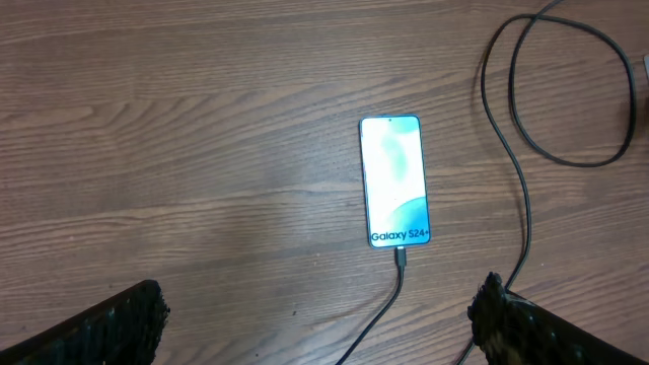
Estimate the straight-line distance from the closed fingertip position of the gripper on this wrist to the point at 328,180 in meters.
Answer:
0.303

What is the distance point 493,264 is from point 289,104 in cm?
32.2

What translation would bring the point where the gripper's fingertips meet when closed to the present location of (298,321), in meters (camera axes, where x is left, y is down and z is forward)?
(0.030, 0.127, 0.285)

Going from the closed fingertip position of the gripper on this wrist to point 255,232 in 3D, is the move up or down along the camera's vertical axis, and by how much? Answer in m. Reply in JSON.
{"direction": "down", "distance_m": 0.024}

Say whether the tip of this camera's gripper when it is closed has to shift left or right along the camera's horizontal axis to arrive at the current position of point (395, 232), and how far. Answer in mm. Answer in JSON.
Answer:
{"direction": "right", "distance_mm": 85}

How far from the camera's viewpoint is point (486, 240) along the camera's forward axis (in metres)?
0.413

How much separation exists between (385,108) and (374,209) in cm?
12.6

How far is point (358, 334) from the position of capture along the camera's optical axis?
38.7 centimetres

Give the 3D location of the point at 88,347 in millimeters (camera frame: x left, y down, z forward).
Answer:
(48, 34, 67)

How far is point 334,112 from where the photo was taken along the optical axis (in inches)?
15.91

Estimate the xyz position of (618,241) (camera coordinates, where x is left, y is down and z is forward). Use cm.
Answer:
(-39.0, 7.8, 43.4)

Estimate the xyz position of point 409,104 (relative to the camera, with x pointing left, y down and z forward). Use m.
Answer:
(-0.106, -0.099, 0.416)

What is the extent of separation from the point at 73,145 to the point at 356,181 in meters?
0.325

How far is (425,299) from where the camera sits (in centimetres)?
39.9

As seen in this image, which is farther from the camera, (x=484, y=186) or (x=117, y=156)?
(x=484, y=186)

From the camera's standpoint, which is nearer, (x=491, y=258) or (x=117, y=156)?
(x=117, y=156)

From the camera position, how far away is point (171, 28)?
390 millimetres

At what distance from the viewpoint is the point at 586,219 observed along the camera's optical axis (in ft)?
1.416

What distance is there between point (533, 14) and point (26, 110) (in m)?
0.643

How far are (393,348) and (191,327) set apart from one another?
23.5cm

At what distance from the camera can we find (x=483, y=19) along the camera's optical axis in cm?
43.8

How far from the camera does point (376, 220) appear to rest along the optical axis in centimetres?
39.2

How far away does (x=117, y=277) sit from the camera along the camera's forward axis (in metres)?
0.362

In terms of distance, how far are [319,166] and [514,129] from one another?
26.2cm

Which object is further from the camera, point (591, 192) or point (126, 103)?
point (591, 192)
